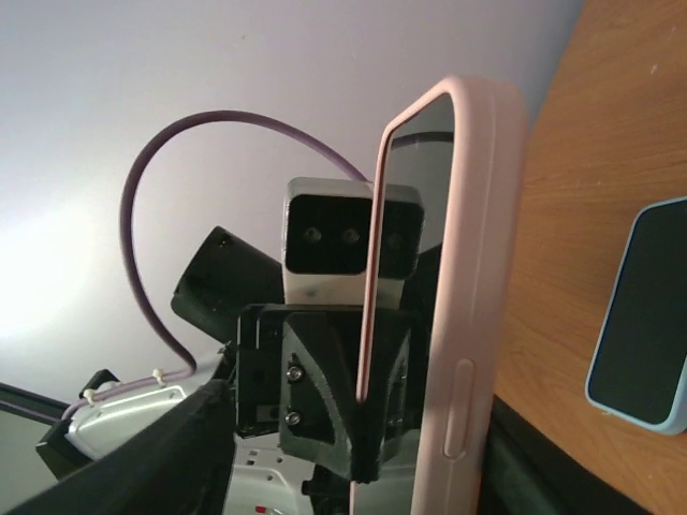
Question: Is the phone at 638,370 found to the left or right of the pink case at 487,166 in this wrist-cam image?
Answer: right

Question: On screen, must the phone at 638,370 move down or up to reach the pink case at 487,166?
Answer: up

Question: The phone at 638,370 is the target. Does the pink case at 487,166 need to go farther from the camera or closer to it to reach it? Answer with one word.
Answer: farther

